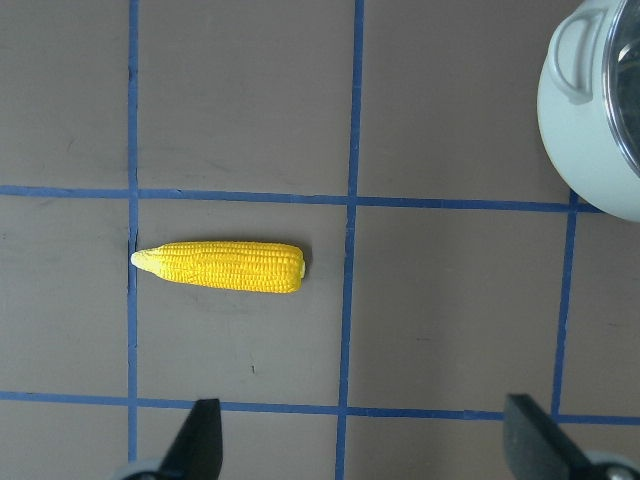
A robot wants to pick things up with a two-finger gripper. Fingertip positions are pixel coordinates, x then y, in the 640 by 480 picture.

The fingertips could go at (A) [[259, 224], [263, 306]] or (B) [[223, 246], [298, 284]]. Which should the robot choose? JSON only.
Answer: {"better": "A", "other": "too_narrow"}

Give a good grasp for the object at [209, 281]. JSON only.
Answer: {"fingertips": [[219, 231], [219, 295]]}

